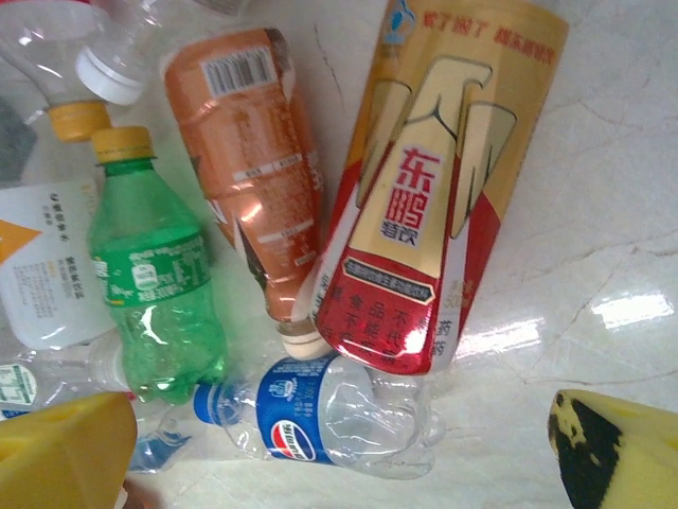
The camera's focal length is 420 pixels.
(1) If a scanner read the photo column by column starting from the left, which would it reach first: the brown-orange bottle @ (255, 159) or the white bottle @ (32, 266)?
A) the white bottle
B) the brown-orange bottle
Solution: A)
(2) If the picture were mirrored vertically, on which side of the white bottle @ (32, 266) would the gold-red bottle @ (434, 212) show up, left or right?
A) right
B) left
Solution: A)
(3) To crop this photo so the blue-label bottle @ (329, 419) stays in but the gold-red bottle @ (434, 212) is cut off, which side should I trim from, left or right?
A) right
B) left
Solution: A)
(4) Quick one: tapping the blue-label bottle @ (329, 419) to move it nearer the green bottle @ (154, 287). right or left side, as seen in the image?
A) right
B) left
Solution: A)
(5) Discarding the one that sits lower in the picture, which of the green bottle @ (154, 287) or the blue-label bottle @ (329, 419) is kept?
A) the green bottle
B) the blue-label bottle
Solution: A)
